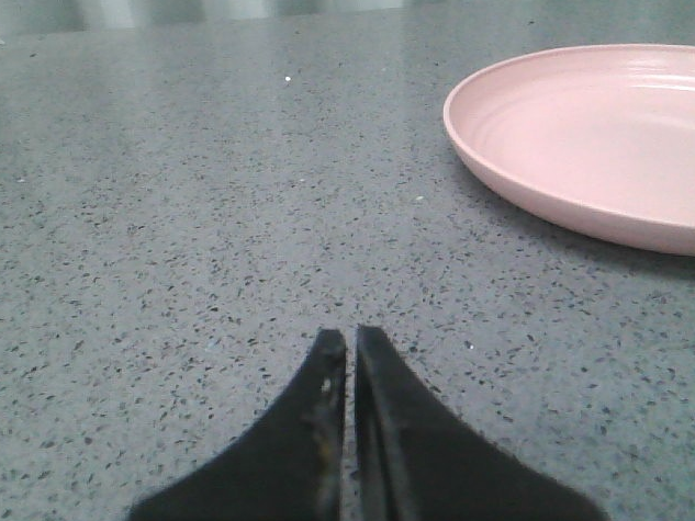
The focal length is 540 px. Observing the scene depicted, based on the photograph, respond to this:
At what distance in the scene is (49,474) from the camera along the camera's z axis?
15.1 cm

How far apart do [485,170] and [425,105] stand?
5.48 inches

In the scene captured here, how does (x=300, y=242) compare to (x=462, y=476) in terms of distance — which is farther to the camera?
(x=300, y=242)

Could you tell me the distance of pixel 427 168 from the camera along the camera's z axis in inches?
10.85

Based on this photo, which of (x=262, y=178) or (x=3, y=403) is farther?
(x=262, y=178)

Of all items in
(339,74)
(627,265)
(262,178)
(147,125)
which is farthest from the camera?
(339,74)

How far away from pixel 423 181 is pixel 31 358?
0.590 feet

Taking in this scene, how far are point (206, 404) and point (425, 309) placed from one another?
0.259 feet

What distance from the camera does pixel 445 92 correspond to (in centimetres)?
36.1

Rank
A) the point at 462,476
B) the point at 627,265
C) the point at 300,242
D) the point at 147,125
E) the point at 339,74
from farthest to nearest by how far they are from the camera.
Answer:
the point at 339,74 → the point at 147,125 → the point at 300,242 → the point at 627,265 → the point at 462,476

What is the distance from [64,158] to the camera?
0.318 m

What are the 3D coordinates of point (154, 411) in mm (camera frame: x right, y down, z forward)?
(-58, 45, 165)

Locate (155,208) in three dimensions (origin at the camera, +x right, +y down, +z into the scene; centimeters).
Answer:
(-9.3, -2.5, 26.3)

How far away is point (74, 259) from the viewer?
0.232 metres

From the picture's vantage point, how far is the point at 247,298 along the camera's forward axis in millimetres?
203

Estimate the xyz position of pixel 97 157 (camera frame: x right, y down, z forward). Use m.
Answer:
(-0.146, -0.060, 0.316)

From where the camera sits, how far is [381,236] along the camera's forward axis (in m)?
0.230

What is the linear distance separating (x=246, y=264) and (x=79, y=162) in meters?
0.155

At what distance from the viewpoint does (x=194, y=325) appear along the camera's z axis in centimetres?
19.4

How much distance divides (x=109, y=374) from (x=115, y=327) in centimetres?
2.3

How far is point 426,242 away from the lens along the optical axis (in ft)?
0.734

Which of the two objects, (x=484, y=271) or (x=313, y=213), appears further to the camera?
(x=313, y=213)

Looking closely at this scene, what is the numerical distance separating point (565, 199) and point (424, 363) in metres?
0.077
